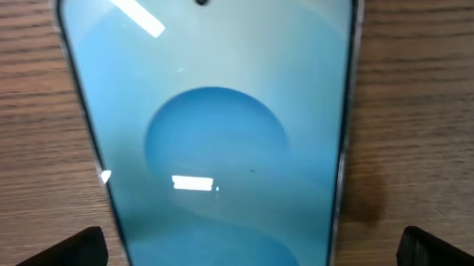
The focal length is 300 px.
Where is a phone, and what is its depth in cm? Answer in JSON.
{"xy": [211, 51], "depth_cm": 7.9}
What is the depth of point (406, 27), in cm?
7.8
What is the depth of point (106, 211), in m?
0.104
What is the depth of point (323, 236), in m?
0.106
